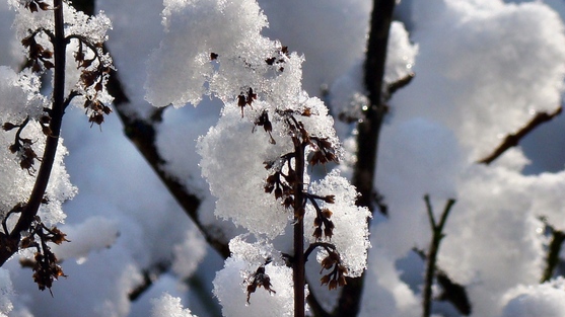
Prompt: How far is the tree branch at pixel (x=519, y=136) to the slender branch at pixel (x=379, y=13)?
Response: approximately 9.4 cm

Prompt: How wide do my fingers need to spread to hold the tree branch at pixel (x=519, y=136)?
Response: approximately 0.4 cm

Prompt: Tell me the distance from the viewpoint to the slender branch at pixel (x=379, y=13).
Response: approximately 46.4 cm

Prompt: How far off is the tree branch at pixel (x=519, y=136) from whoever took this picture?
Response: approximately 50.2 cm

